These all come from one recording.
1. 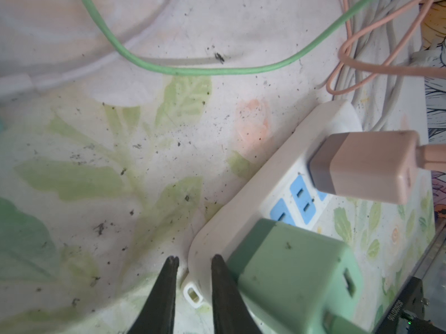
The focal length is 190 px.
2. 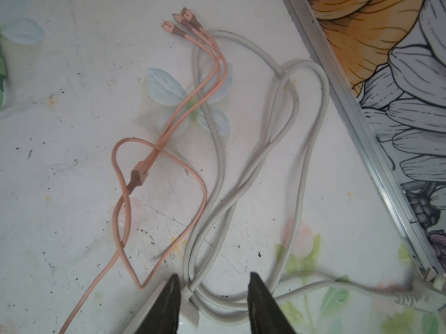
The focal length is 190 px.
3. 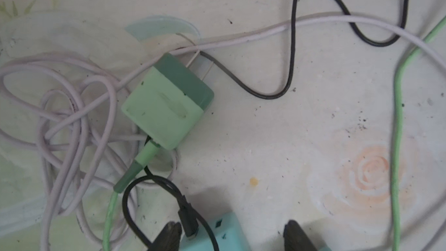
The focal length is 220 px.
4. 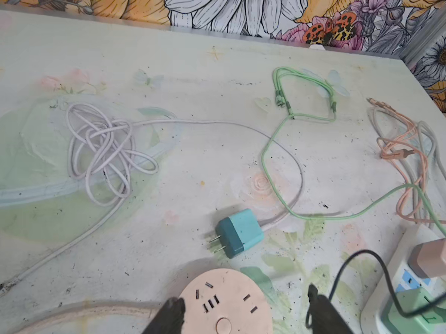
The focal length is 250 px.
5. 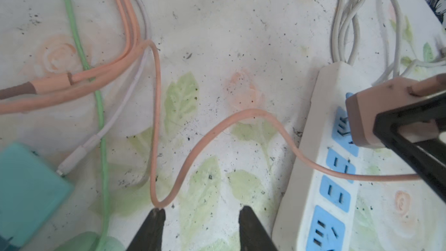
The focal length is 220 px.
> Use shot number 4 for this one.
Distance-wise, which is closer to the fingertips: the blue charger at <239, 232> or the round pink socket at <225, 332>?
The round pink socket.
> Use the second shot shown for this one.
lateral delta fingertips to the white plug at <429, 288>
Right by 248mm.
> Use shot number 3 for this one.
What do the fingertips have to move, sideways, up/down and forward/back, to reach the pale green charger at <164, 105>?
Left by 40mm; up by 30mm; forward by 61mm.
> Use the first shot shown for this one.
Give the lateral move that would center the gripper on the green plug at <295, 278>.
Right by 41mm.
